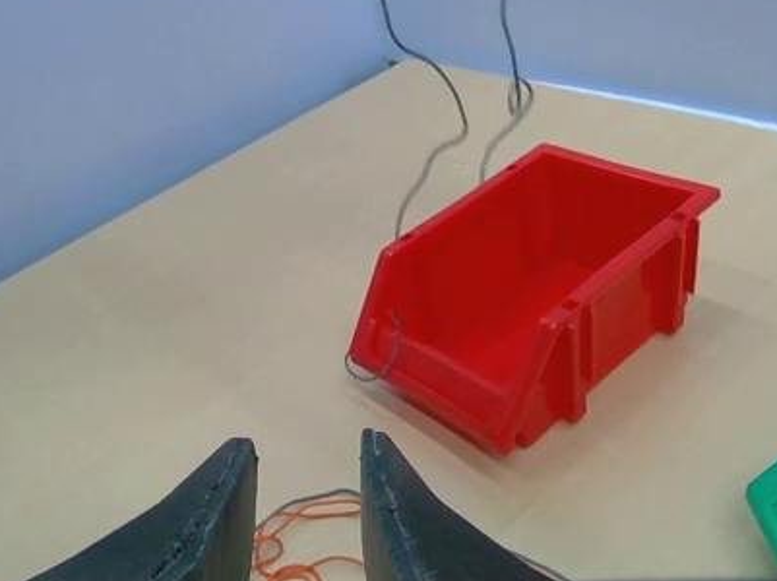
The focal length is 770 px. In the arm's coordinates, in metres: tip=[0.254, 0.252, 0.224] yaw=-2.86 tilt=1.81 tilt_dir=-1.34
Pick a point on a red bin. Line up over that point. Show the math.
Red bin: at (529, 289)
Where the gripper would land: below the picture
Error right in the picture ~ 0.094 m
Error up in the picture ~ 0.317 m
Picture right, in the arm's axes = (cos(yaw), sin(yaw)) = (cos(-2.86), sin(-2.86)) = (-0.961, -0.278)
Picture up, in the arm's axes = (-sin(yaw), cos(yaw)) = (0.278, -0.961)
Move = error right * picture right + error up * picture up = 0.094 * (-0.961, -0.278) + 0.317 * (0.278, -0.961) = (-0.002, -0.331) m
Goal = tip + move = (0.254, 0.252) + (-0.002, -0.331) = (0.252, -0.079) m
Distance to move = sqrt((-0.002)**2 + (-0.331)**2) = 0.331 m
Lined up already (within 0.02 m)? 0.331 >= 0.02, so no
